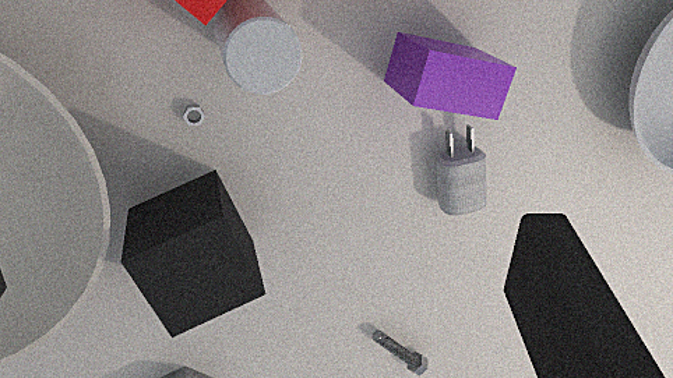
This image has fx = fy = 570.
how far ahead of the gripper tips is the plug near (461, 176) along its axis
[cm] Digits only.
18.7
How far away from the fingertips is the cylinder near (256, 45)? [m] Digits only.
0.131
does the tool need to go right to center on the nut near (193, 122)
Nope
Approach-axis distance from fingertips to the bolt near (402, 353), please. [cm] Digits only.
17.4
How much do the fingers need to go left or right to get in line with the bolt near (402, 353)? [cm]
6.9 to the right
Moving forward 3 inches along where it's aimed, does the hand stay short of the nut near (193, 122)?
Yep
